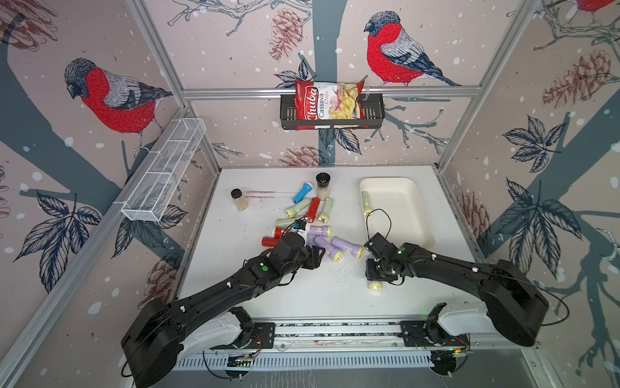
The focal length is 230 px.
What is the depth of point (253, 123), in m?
1.085
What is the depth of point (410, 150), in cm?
121.5
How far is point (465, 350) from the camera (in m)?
0.707
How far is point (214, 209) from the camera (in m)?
1.076
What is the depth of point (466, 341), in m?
0.728
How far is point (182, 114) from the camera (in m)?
0.949
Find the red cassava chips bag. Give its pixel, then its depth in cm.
(314, 100), 88.6 cm
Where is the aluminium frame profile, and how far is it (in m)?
(372, 93), 0.958 m
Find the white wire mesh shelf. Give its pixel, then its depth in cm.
(147, 200), 71.1 cm
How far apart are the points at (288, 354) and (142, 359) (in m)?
0.433
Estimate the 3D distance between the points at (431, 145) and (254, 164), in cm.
92.2
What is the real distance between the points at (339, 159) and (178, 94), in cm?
77.7
